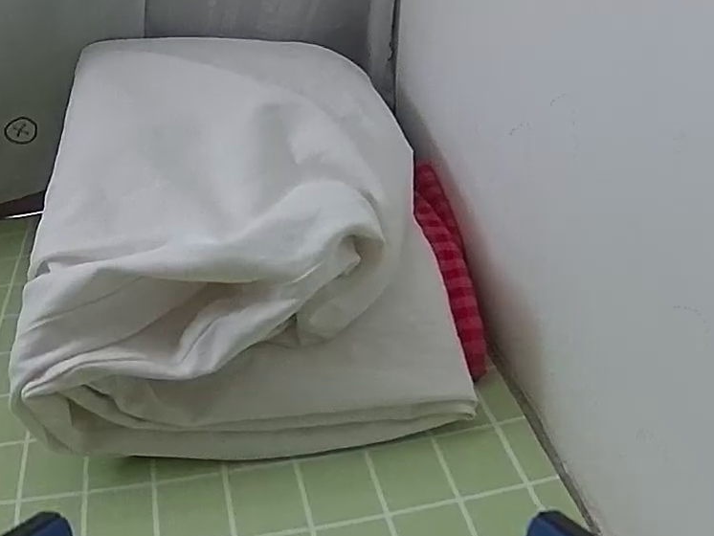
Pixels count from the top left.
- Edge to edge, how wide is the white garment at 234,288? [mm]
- ~219mm.
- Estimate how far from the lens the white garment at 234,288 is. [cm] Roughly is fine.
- ~33cm.
